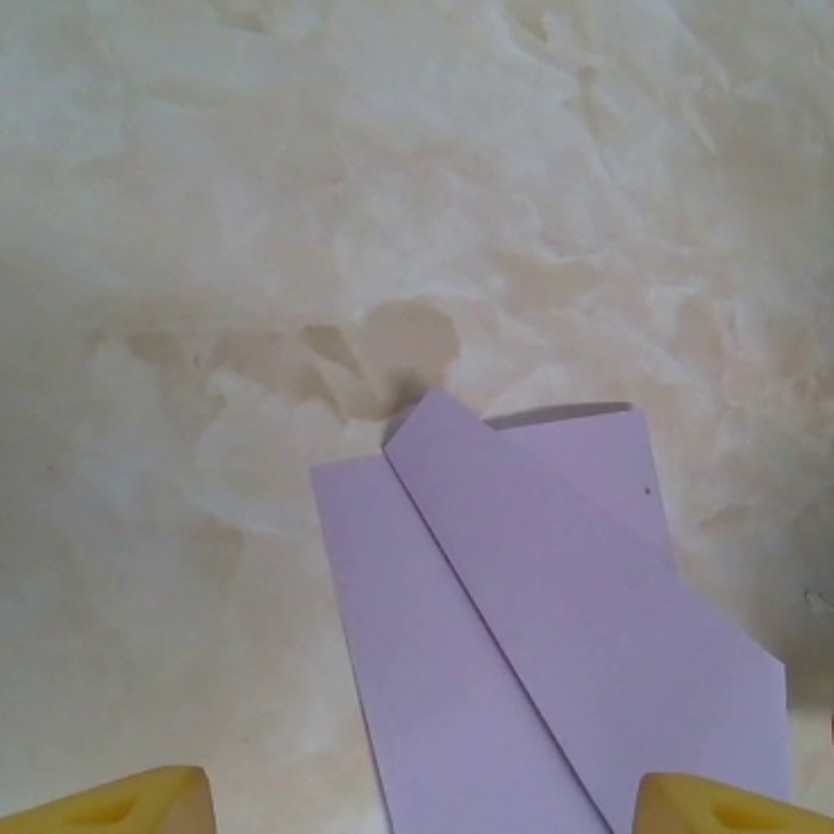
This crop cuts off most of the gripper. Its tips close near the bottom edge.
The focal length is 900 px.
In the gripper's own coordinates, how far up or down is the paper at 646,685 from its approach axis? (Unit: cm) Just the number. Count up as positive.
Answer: -5.3
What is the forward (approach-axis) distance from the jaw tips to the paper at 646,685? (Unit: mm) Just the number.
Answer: 89
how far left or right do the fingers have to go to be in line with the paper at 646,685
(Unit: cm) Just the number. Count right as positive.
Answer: 4.9
